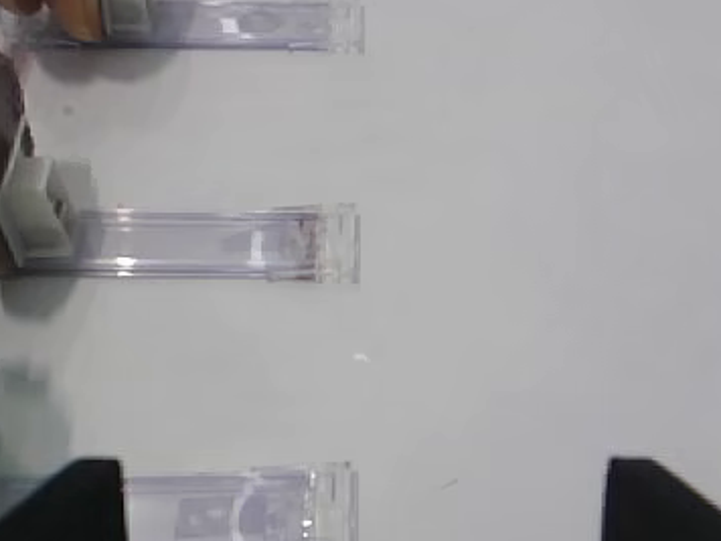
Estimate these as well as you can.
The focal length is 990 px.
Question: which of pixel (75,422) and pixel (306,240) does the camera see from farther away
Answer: pixel (306,240)

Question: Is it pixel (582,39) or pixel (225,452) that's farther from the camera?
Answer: pixel (582,39)

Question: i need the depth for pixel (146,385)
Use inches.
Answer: 13.7 in

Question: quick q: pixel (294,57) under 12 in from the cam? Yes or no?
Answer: no

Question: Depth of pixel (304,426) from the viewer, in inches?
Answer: 13.4 in

